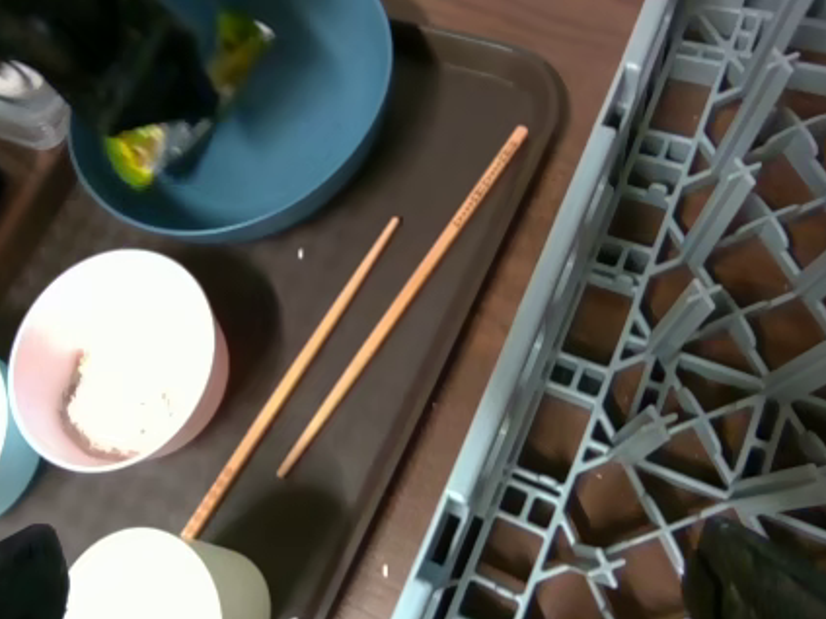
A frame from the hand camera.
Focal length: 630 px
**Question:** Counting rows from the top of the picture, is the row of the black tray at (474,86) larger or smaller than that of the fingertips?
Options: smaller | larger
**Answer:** smaller

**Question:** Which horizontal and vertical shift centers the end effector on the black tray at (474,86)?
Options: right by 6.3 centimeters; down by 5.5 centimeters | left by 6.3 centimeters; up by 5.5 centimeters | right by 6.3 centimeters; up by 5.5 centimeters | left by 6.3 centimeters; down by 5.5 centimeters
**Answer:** right by 6.3 centimeters; up by 5.5 centimeters

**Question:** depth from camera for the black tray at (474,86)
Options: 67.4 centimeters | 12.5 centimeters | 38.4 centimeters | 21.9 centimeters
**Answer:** 38.4 centimeters

